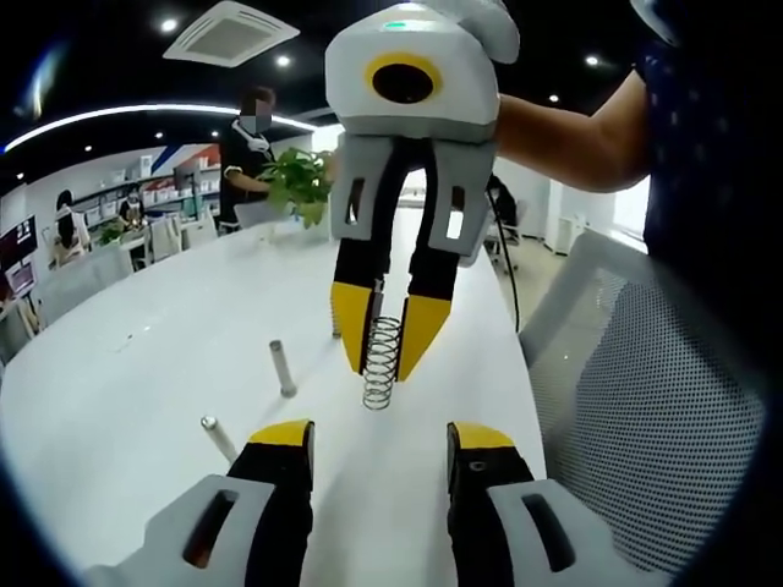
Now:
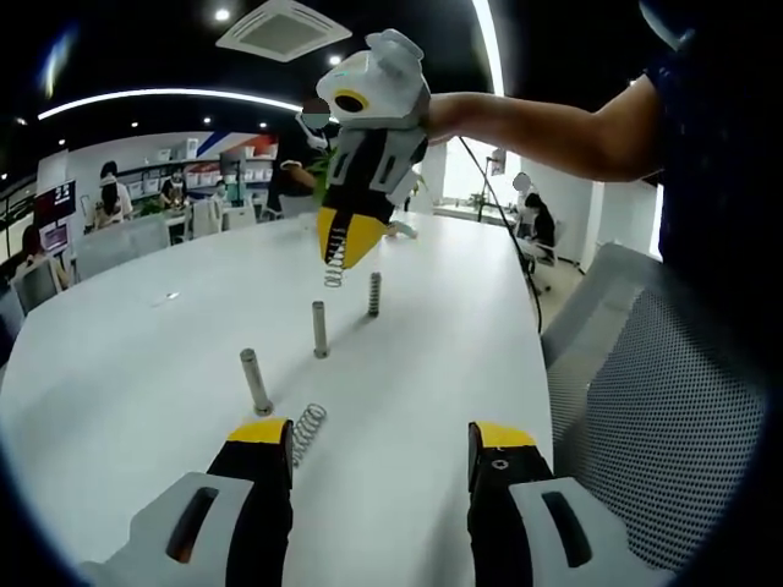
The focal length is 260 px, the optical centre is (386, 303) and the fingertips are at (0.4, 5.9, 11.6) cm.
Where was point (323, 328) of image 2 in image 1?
[285, 368]
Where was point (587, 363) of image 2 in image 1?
[570, 361]
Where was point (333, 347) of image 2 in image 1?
[302, 382]
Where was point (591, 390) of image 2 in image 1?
[577, 390]
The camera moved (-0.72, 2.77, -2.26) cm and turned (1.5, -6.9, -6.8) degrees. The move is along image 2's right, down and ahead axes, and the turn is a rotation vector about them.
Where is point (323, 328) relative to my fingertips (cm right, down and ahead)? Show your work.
Same point in image 1: (285, 368)
Lens distortion: small
Without the rotation = (285, 368) rotated by (-1.5, 6.9, 6.8) degrees = (312, 362)
Parallax in y = 362 - 328 = 34 px
Pixels from centre = 362 - 303 = 59 px
Depth = (focal length · move down - pixels from centre · move ahead) / parallax = (260 · 2.77 - 59 · (-2.26)) / 34 = (720.2 - (-133.34)) / 34 = 853.54 / 34 = 25.1 cm
Right of the camera = (x - centre x) · depth / focal length = (323 - 386) · 25.1 / 260 = -6.1 cm
Down from the camera = (y - centre y) · depth / focal length = (328 - 303) · 25.1 / 260 = 2.4 cm
Offset = (right, down, depth) - fingertips = (-6.1, 2.4, 25.1) - (0.4, 5.9, 11.6) = (-6.5, -3.5, 13.5) cm
Would the fingertips close on that exact spot? no
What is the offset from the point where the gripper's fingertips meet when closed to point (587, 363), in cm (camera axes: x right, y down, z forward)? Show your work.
Same point in image 1: (570, 361)
Lens distortion: too large to triangulate
Depth by eye ≈ 22.5 cm
Right of the camera ≈ 23.2 cm
Down from the camera ≈ 7.0 cm
Offset = (right, down, depth) - fingertips = (23.2, 7.0, 22.5) - (0.4, 5.9, 11.6) = (22.8, 1.1, 10.9) cm
Would the fingertips close on that exact spot? no
